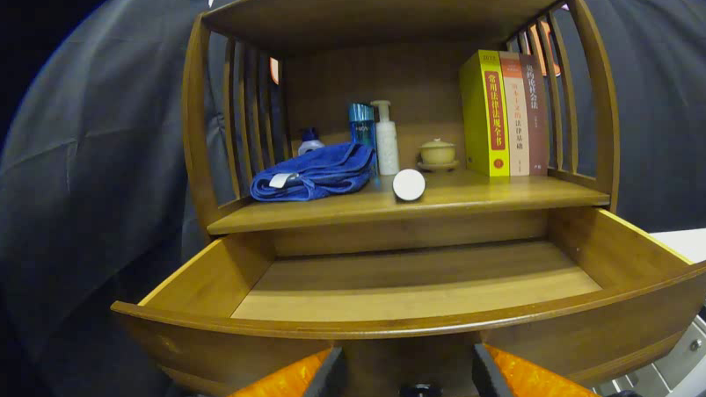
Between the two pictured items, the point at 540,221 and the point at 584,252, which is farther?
the point at 540,221

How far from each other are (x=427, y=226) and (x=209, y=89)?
44.50 inches

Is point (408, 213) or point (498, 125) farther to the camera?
point (498, 125)

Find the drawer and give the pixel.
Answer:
[410, 322]

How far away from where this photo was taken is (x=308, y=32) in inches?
22.04

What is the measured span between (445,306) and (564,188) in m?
0.282

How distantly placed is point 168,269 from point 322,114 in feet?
2.466

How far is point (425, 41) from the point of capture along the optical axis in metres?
0.644

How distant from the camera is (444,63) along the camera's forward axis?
0.650 m

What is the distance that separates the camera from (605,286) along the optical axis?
26.7 cm

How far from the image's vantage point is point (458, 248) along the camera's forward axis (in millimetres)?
497

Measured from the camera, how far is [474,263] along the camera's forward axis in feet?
1.411

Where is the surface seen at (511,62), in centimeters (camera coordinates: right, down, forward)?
(28.7, -32.5, 44.7)

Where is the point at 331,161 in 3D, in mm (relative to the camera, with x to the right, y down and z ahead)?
(-41, -77, 512)

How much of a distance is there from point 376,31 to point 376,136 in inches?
12.36

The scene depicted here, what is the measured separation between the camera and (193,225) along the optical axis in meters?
0.965

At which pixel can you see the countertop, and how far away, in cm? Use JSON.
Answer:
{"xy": [506, 193], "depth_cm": 35.9}

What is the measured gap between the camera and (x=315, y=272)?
1.598 ft

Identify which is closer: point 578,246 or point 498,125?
point 578,246
